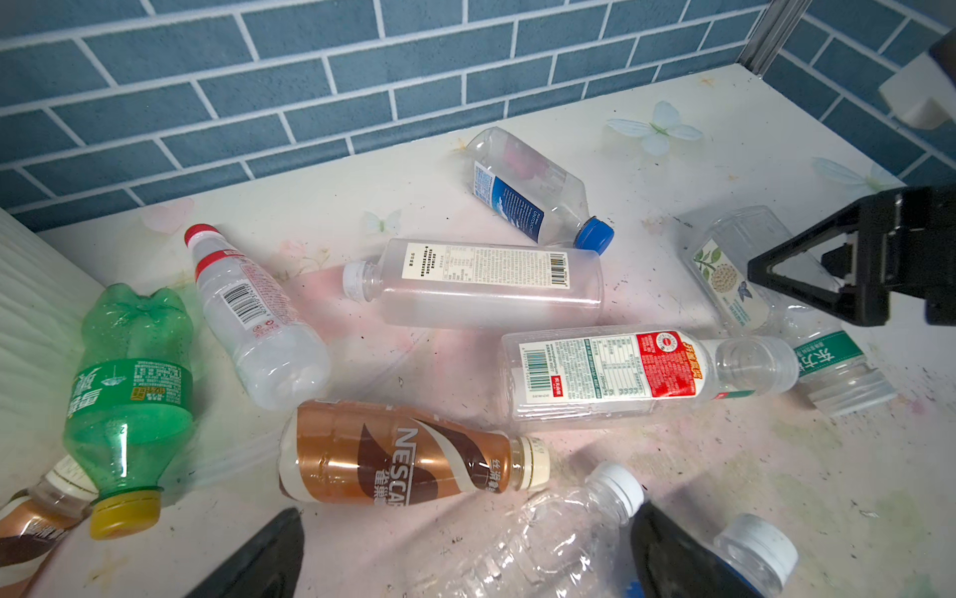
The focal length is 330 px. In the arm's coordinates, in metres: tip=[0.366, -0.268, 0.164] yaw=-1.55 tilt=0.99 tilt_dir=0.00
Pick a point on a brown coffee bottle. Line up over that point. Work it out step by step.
Brown coffee bottle: at (360, 453)
Going straight down, the gripper lands at: (456, 530)
Offset right in the image ≈ -0.056 m
Offset up in the image ≈ 0.036 m
Image right, in the arm's axes = (cos(yaw), sin(yaw)) = (cos(-1.55), sin(-1.55)) = (0.021, -1.000)
Image up, in the arm's axes = (-sin(yaw), cos(yaw)) = (1.000, 0.021)
Move = offset right · image right + offset up · image up = -0.056 · (0.021, -1.000) + 0.036 · (1.000, 0.021) = (0.035, 0.057) m
Goal = tip + move = (0.366, -0.268) + (0.035, 0.057) = (0.401, -0.211) m
Distance to move = √(0.035² + 0.057²) = 0.067 m
Already lined up (within 0.02 m)? 0.067 ≥ 0.02, so no
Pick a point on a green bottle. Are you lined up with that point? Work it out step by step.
Green bottle: at (127, 430)
Going straight down, the gripper lands at: (456, 530)
Offset right in the image ≈ -0.205 m
Offset up in the image ≈ 0.051 m
Image right, in the arm's axes = (cos(yaw), sin(yaw)) = (cos(-1.55), sin(-1.55)) = (0.021, -1.000)
Image up, in the arm's axes = (-sin(yaw), cos(yaw)) = (1.000, 0.021)
Move = offset right · image right + offset up · image up = -0.205 · (0.021, -1.000) + 0.051 · (1.000, 0.021) = (0.047, 0.206) m
Goal = tip + move = (0.366, -0.268) + (0.047, 0.206) = (0.413, -0.062) m
Distance to move = √(0.047² + 0.206²) = 0.211 m
Lined up (within 0.02 m)? 0.211 ≥ 0.02, so no
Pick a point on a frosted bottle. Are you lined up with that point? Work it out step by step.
Frosted bottle: at (526, 188)
Going straight down, the gripper lands at: (456, 530)
Offset right in the image ≈ 0.063 m
Offset up in the image ≈ 0.260 m
Image right, in the arm's axes = (cos(yaw), sin(yaw)) = (cos(-1.55), sin(-1.55)) = (0.021, -1.000)
Image up, in the arm's axes = (-sin(yaw), cos(yaw)) = (1.000, 0.021)
Move = offset right · image right + offset up · image up = 0.063 · (0.021, -1.000) + 0.260 · (1.000, 0.021) = (0.261, -0.058) m
Goal = tip + move = (0.366, -0.268) + (0.261, -0.058) = (0.627, -0.326) m
Distance to move = √(0.261² + (-0.058)²) = 0.267 m
Lined up (within 0.02 m)? 0.267 ≥ 0.02, so no
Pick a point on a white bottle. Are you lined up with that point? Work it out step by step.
White bottle: at (274, 345)
Going straight down, the gripper lands at: (456, 530)
Offset right in the image ≈ -0.126 m
Offset up in the image ≈ 0.103 m
Image right, in the arm's axes = (cos(yaw), sin(yaw)) = (cos(-1.55), sin(-1.55)) = (0.021, -1.000)
Image up, in the arm's axes = (-sin(yaw), cos(yaw)) = (1.000, 0.021)
Move = offset right · image right + offset up · image up = -0.126 · (0.021, -1.000) + 0.103 · (1.000, 0.021) = (0.100, 0.128) m
Goal = tip + move = (0.366, -0.268) + (0.100, 0.128) = (0.466, -0.140) m
Distance to move = √(0.100² + 0.128²) = 0.162 m
Lined up (within 0.02 m)? 0.162 ≥ 0.02, so no
